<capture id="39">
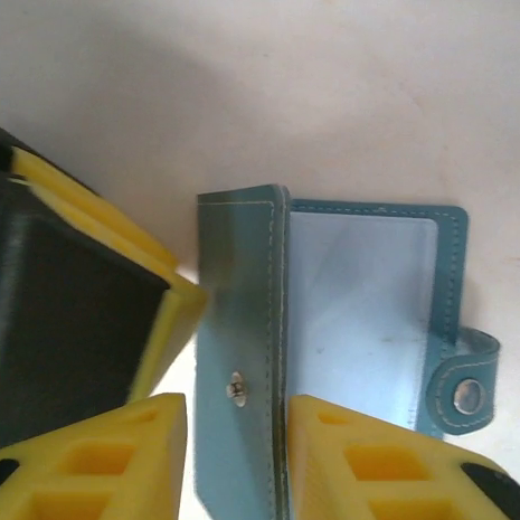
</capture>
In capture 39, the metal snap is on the right.
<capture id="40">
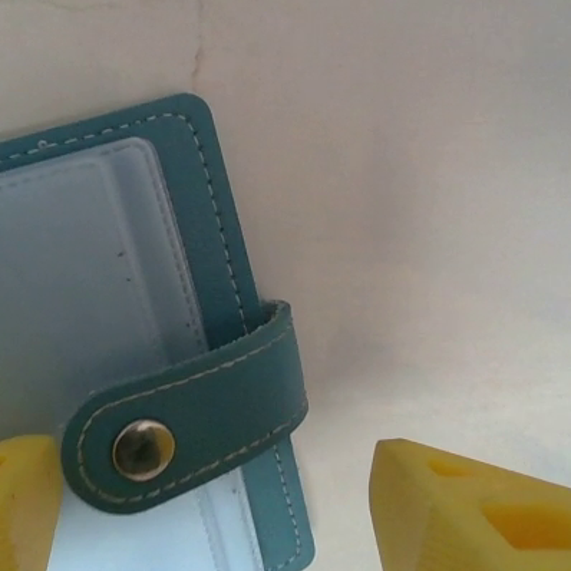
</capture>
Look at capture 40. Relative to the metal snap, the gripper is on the right.
